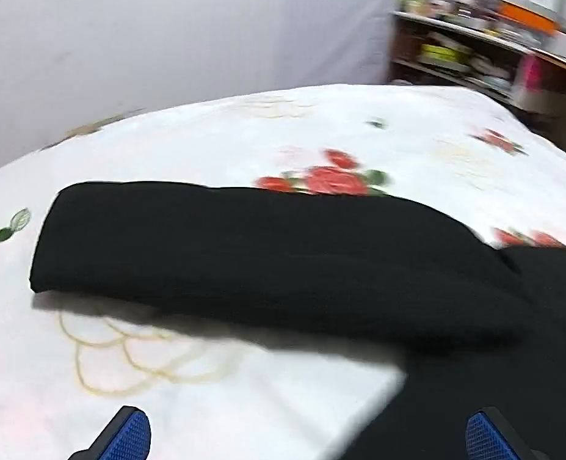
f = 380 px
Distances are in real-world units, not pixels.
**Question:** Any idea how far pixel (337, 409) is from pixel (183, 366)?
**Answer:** roughly 0.115 meters

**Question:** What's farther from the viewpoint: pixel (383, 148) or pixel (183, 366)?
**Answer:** Farther: pixel (383, 148)

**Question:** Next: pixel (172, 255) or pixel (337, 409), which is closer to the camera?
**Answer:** The closer one is pixel (337, 409).

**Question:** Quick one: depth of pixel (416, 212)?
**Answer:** I'd say 0.355 meters.

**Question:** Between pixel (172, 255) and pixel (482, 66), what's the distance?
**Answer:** roughly 1.833 meters

